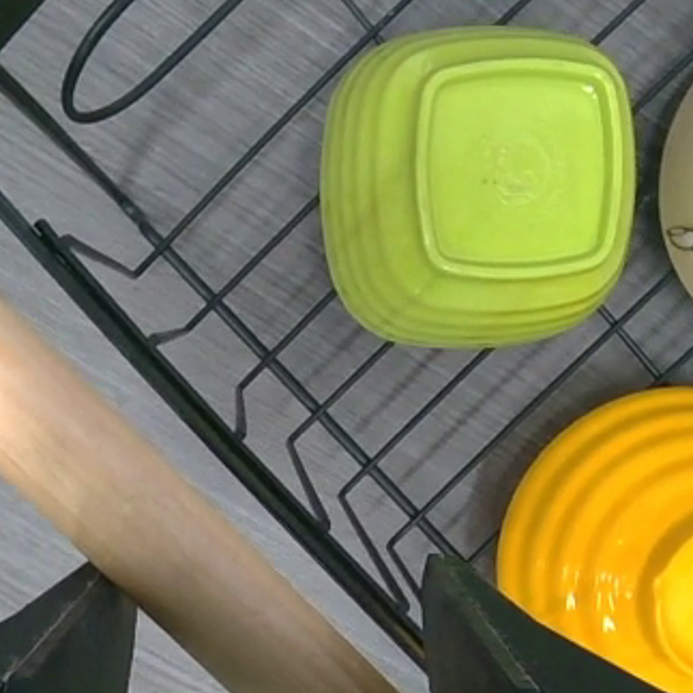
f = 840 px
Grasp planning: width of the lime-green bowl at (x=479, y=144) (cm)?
9.3 cm
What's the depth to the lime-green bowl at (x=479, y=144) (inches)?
9.3 in
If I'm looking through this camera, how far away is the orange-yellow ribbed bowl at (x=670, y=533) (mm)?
266 mm
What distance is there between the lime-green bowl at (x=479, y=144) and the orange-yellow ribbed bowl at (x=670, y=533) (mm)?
134 mm
